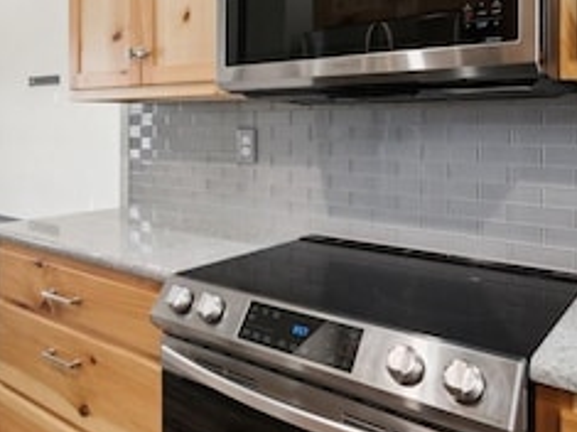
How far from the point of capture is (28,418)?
81.6 inches

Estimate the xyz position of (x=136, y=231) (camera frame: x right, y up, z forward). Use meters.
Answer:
(-0.51, -0.04, 2.06)

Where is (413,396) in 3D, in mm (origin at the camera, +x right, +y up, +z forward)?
(194, -282, 1103)

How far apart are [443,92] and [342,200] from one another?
555 mm

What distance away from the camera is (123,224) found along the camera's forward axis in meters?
2.19

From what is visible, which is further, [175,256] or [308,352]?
[175,256]

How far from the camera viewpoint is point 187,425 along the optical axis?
1502 millimetres

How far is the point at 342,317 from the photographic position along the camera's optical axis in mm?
1226

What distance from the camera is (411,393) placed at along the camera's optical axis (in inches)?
43.5

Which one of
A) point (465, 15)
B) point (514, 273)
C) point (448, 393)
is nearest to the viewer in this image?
point (448, 393)

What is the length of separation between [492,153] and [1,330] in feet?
5.41

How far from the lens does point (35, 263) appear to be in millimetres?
1933

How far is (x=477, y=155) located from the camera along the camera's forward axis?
1.72m

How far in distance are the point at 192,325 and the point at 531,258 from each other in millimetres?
856

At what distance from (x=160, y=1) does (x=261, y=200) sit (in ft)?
2.45

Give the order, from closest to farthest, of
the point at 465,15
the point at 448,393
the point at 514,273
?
the point at 448,393
the point at 465,15
the point at 514,273

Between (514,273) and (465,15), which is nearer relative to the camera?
(465,15)

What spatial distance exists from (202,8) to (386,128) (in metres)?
0.66

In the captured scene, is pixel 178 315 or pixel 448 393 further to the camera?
pixel 178 315

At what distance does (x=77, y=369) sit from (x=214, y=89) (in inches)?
35.5

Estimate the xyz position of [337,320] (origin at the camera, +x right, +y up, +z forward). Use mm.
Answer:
(83, -183, 1223)

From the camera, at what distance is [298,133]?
2065mm

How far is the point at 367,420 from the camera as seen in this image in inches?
46.0
